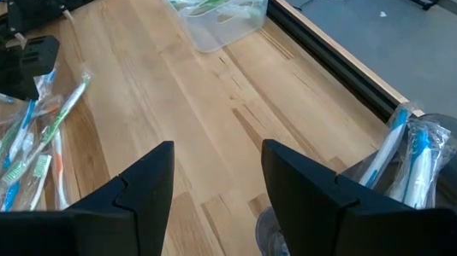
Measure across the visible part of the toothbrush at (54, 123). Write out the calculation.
Real span ≈ 18.3 cm
Edges: (6, 183), (89, 81)
Span in pixels = sqrt((89 - 6)^2 + (183 - 81)^2) = 132 px
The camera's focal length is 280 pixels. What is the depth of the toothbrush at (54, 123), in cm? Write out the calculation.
Depth = focal length * real span / span in pixels = 280 * 18.3 / 132 = 38.8 cm
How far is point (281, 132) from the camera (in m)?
0.336
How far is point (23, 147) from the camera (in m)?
0.395
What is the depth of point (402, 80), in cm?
125.6
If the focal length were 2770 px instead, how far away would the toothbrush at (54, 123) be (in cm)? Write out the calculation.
Depth = focal length * real span / span in pixels = 2770 * 18.3 / 132 = 384.0 cm
